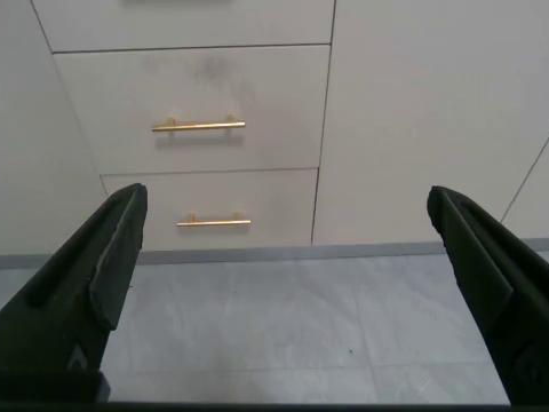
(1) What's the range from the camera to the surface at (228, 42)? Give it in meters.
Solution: About 0.553 meters.
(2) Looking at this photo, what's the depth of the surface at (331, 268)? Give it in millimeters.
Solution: I'd say 911 millimeters.
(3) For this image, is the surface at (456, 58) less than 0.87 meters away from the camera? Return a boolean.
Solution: true
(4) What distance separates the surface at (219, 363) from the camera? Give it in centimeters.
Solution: That's 77.0 centimeters.
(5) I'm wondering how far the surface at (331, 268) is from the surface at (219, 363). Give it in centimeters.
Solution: I get 33.8 centimeters.
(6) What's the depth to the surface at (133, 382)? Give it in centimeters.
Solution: The depth is 74.2 centimeters.
